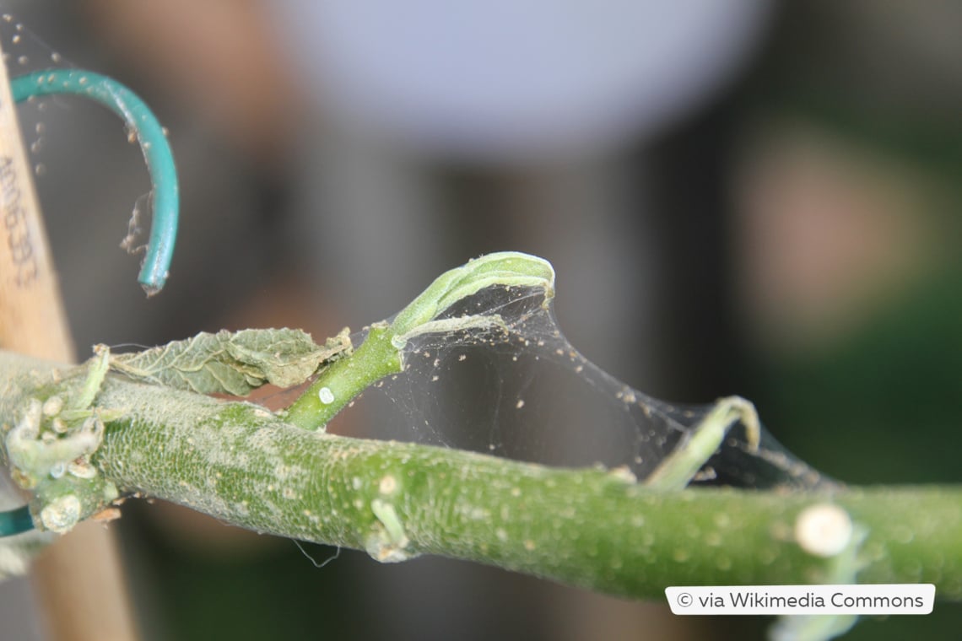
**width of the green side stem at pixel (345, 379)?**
0.003 m

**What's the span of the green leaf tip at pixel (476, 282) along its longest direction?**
0.013 m

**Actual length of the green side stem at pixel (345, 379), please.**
0.010 m

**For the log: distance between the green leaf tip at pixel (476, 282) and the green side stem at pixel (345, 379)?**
0.012 m

